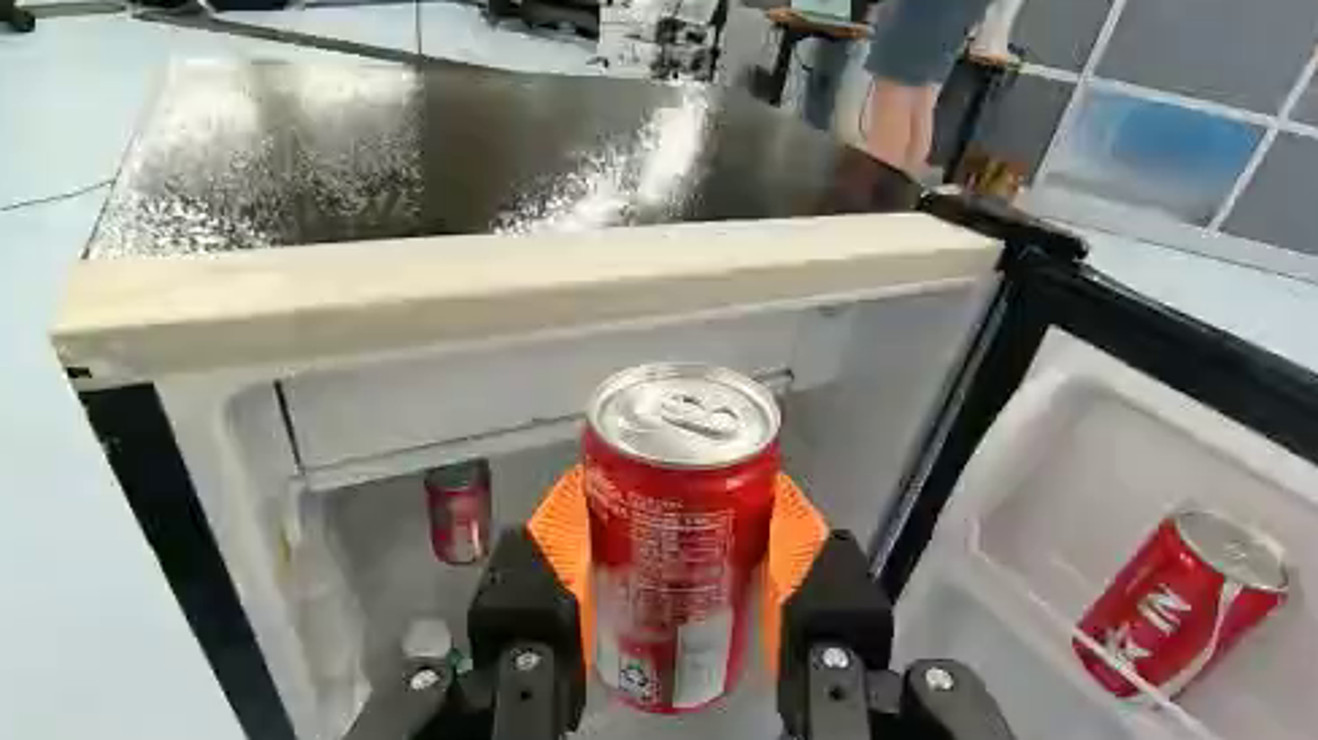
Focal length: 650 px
- real length of the tilted can at 1187,603 (centimeters): 10.7
- estimated depth of the tilted can at 1187,603 (centimeters): 30.9
- distance the tilted can at 1187,603 to the fridge at 530,293 (centimeters): 33.7
